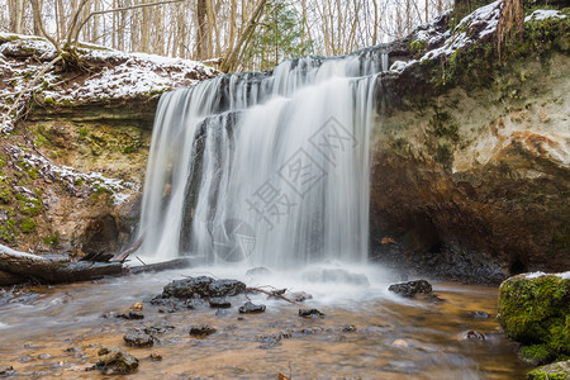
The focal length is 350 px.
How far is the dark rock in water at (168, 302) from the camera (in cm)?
368.2
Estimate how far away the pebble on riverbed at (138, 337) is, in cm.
252.9
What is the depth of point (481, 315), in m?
3.363
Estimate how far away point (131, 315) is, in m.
3.234
